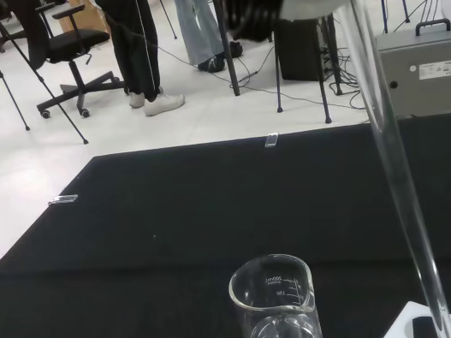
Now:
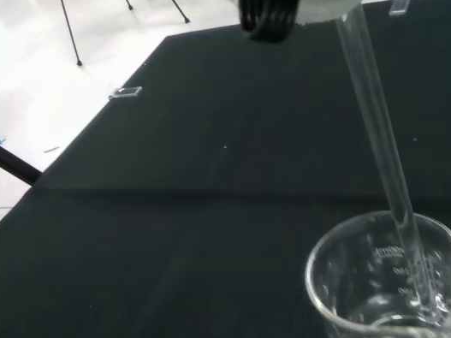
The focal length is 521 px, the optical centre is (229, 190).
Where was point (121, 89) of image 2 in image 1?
[58, 197]
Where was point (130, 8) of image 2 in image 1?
[27, 129]
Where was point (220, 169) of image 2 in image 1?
[152, 251]
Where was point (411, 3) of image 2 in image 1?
[278, 139]
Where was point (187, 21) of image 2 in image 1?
[86, 143]
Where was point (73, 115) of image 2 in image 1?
out of view
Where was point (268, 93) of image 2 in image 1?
[183, 198]
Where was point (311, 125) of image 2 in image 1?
[217, 219]
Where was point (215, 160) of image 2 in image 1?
[147, 246]
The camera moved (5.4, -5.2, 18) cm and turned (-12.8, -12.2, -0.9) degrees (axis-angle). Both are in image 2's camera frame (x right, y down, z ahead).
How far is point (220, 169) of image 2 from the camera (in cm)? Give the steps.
Match in image 1: (152, 251)
Lens distortion: small
With the camera's turn undone = (152, 251) rotated by (12.8, 12.2, 0.9) degrees = (264, 133)
Shift in x = 264 - 220 = 44 px
Pixels from centre = 264 - 229 = 35 px
Depth = (focal length * move right - pixels from centre * move ahead) / shift = (521 * 5.4 - 35 * 18) / 44 = (2813.4 - 630) / 44 = 2183.4 / 44 = 49.6 cm
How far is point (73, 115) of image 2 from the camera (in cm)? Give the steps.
Match in image 1: out of view, so can't triangulate
Depth ~ 250.2 cm
